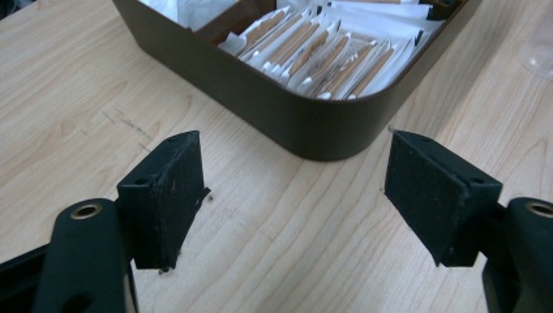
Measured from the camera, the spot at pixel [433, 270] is 15.4 centimeters away.
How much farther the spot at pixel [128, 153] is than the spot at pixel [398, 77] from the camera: 5.8 centimeters.
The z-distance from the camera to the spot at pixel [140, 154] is 20.2 centimeters.
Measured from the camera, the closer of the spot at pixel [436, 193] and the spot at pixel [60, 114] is the spot at pixel [436, 193].
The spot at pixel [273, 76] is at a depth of 16.1 centimeters.
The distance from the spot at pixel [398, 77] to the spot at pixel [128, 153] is 18.3 centimeters.
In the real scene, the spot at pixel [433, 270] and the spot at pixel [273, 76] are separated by 14.0 centimeters, point to point.
